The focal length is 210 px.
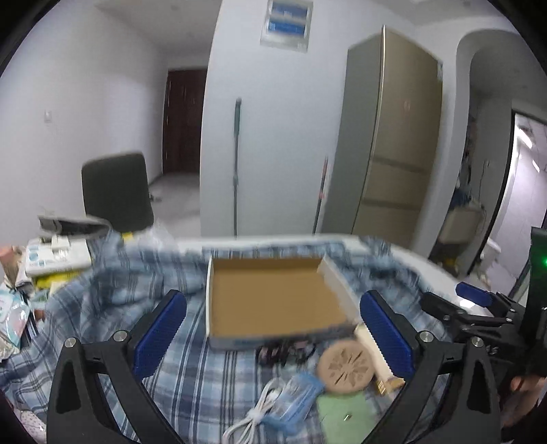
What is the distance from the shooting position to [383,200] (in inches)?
43.18

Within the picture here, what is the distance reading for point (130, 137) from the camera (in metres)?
2.169

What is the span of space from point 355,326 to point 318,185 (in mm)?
1331

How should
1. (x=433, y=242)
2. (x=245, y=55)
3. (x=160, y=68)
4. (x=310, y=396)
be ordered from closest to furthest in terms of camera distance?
(x=310, y=396) → (x=245, y=55) → (x=433, y=242) → (x=160, y=68)

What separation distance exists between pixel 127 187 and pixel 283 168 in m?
1.000

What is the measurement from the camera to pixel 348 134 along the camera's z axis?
120.3 centimetres

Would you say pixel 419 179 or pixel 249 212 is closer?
pixel 419 179

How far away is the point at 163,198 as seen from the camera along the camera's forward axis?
8.780 feet

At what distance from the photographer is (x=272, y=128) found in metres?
1.281

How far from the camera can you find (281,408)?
0.169 m

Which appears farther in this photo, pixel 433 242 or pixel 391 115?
pixel 433 242

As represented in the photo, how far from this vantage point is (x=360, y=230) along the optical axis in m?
1.178

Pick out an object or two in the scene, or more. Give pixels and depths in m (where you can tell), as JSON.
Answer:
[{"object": "black coiled cable", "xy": [283, 352]}, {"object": "rumpled blue-and-white plaid cloth", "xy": [112, 293], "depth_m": 0.259}, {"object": "blue packet", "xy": [297, 399], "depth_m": 0.177}, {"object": "white bundled cable", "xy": [252, 420]}, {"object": "tan round perforated disc", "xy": [344, 367], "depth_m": 0.221}, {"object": "shallow open brown cardboard box", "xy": [273, 297], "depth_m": 0.369}]

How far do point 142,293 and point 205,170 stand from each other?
1202mm

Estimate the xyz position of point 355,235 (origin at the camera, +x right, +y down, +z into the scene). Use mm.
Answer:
(488, 29, 1189)

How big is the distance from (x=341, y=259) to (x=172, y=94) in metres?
4.153

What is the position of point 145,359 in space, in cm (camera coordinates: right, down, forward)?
(-5.1, 5.1, 6.0)

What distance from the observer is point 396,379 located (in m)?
0.207
